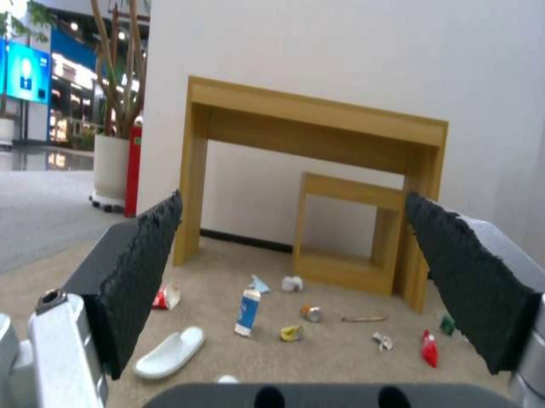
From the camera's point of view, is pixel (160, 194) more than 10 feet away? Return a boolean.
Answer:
false
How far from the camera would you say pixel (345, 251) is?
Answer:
6.7 feet
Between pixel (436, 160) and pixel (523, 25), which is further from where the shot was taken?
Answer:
pixel (523, 25)
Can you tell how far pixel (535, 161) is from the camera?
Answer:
6.5 feet
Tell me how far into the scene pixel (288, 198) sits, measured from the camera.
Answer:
6.8 feet
